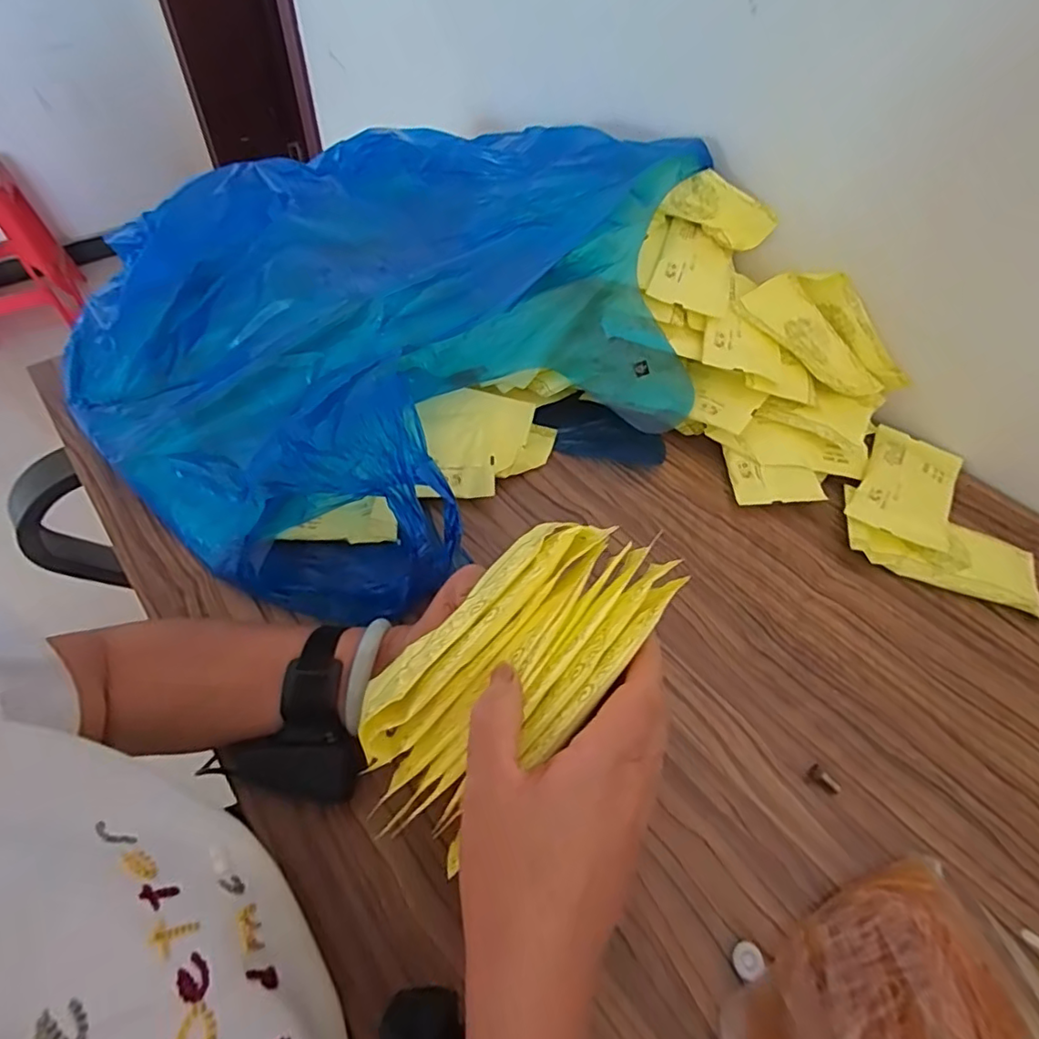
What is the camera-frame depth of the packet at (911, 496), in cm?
58.6
